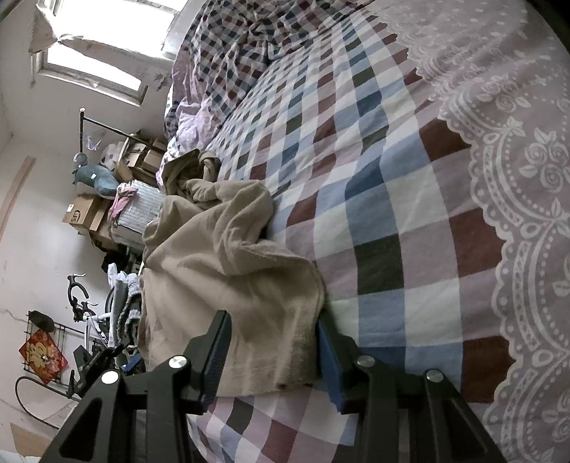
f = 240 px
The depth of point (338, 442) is 7.0 centimetres.
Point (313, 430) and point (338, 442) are 1.7 centimetres apart.
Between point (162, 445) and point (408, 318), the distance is 9.0 centimetres.
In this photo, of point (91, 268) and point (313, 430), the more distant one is point (91, 268).
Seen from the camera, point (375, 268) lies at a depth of 9.8 centimetres.
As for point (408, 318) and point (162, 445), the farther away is point (408, 318).
